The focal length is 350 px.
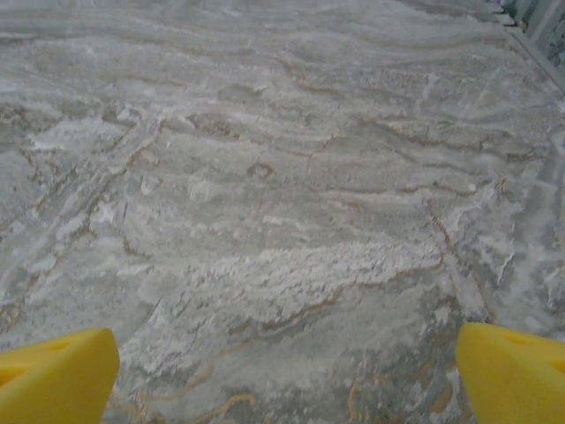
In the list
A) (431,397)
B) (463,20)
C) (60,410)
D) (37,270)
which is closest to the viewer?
(60,410)

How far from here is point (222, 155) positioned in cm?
20.8

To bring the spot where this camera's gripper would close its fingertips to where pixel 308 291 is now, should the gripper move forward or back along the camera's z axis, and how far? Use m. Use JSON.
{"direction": "forward", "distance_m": 0.063}

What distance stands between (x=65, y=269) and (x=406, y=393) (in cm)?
15.8

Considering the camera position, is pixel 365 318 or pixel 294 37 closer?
pixel 365 318

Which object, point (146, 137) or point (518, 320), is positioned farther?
point (146, 137)

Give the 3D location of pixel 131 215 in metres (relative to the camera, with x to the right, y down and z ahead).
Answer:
(-0.080, 0.002, 0.179)

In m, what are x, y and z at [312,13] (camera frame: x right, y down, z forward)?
(0.026, -0.187, 0.324)

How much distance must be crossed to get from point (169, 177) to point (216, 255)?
6.0cm

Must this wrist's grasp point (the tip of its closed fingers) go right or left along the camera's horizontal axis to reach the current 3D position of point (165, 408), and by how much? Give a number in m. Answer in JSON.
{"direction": "left", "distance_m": 0.045}

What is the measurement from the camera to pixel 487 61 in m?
0.284

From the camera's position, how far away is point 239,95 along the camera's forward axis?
9.59 inches

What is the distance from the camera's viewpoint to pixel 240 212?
183mm

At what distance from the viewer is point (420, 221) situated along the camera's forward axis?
0.597ft

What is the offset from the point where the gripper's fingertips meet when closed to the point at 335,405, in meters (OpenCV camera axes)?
(0.019, 0.038, 0.036)

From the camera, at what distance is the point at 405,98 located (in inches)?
9.74

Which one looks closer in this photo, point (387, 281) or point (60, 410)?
point (60, 410)

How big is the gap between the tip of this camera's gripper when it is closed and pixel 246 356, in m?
0.054

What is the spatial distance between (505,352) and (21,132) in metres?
0.268

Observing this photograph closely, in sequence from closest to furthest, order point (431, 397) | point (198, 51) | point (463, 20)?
point (431, 397)
point (198, 51)
point (463, 20)

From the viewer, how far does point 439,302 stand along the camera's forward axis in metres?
0.155

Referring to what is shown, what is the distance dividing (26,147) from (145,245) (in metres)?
0.110

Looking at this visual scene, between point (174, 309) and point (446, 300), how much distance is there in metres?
0.122

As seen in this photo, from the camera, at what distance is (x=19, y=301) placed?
0.150 m

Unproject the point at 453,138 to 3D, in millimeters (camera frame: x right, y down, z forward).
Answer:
(110, -48, 223)

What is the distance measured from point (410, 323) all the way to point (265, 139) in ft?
0.439

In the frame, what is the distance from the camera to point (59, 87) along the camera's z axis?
24.2 centimetres
